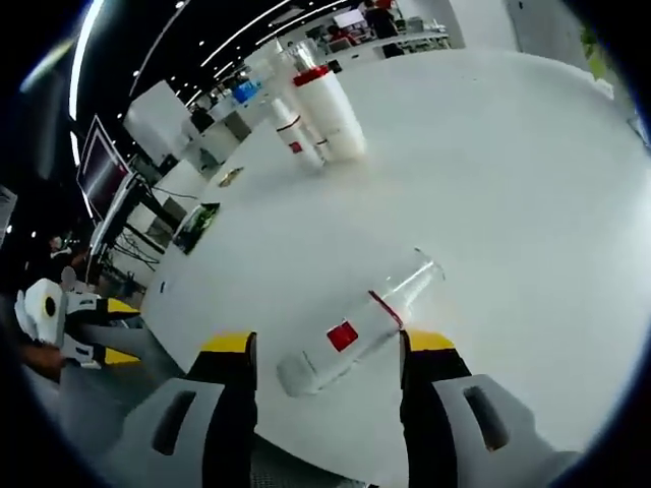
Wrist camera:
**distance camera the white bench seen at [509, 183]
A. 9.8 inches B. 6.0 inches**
B.

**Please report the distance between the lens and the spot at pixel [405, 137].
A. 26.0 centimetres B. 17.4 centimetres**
A.

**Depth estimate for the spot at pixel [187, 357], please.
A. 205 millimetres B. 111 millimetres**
A.

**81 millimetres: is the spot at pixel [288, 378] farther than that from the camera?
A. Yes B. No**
A.

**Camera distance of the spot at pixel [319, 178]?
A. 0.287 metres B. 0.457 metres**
A.

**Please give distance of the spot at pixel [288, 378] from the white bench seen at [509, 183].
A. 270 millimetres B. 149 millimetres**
A.

